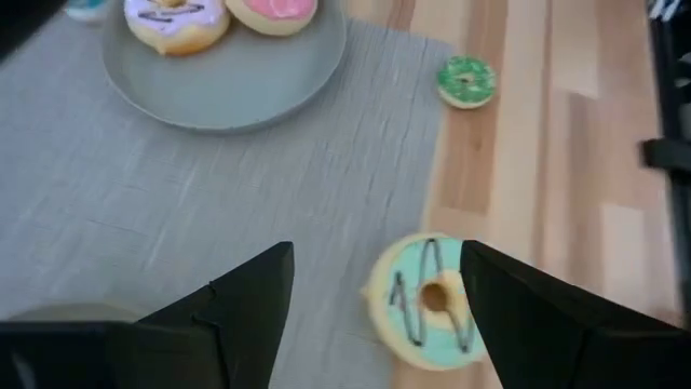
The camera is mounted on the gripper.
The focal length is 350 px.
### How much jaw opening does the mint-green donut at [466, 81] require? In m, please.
0.046 meters

